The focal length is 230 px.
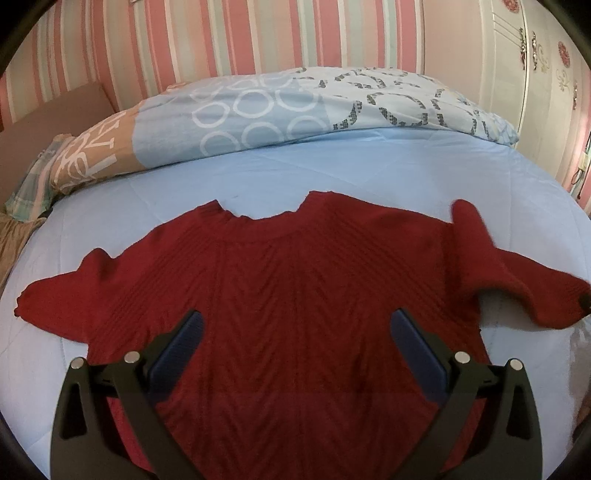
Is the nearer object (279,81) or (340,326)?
(340,326)

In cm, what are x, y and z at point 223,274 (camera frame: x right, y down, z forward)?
(-7.4, 3.2, 22.4)

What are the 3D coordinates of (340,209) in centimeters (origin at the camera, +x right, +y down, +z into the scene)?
(5.5, -4.2, 28.0)

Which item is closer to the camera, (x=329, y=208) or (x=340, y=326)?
(x=340, y=326)

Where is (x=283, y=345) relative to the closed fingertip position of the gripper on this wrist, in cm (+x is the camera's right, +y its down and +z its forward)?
(-1.0, 4.7, 3.9)

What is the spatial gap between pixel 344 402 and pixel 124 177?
2.361 ft

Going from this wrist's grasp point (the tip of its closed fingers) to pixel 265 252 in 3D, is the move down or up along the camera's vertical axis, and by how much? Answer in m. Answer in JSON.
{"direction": "up", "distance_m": 0.025}

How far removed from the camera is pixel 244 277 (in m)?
0.22

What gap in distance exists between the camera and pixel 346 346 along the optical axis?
6.45 inches

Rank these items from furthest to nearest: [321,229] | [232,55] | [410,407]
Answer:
1. [232,55]
2. [321,229]
3. [410,407]

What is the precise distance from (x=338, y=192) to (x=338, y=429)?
0.978 feet

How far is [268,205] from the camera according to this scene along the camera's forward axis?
0.32 metres

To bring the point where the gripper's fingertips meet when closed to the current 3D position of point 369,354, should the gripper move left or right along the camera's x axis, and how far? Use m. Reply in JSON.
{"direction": "right", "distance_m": 0.058}

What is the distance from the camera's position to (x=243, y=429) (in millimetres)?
119

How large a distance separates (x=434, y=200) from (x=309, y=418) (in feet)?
1.07

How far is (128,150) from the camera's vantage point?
44.8 centimetres

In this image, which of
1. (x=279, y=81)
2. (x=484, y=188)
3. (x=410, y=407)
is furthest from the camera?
(x=279, y=81)

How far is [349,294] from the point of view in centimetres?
19.6

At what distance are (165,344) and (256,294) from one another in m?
0.13

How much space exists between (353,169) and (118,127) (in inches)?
26.04

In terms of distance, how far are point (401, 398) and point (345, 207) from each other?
224 millimetres

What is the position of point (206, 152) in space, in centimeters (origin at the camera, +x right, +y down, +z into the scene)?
(-21.1, -21.2, 47.9)

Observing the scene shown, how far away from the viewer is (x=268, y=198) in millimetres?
333

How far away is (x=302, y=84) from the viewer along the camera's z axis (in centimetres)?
51.1

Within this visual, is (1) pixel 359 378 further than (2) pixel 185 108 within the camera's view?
No

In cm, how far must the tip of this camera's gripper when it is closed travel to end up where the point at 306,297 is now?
7.0

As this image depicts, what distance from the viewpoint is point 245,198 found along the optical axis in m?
0.34
